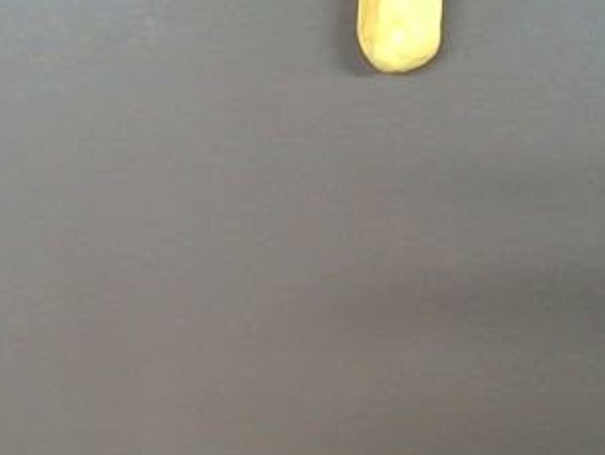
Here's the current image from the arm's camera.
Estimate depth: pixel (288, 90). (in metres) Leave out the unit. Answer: 0.622
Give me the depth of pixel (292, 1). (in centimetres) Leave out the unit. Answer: 60.8
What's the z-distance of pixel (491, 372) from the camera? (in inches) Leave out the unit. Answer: 26.5
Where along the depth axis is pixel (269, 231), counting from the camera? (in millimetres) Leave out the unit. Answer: 644
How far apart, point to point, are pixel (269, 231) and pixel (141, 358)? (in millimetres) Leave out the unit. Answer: 155
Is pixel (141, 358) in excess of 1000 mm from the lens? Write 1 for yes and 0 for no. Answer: 0
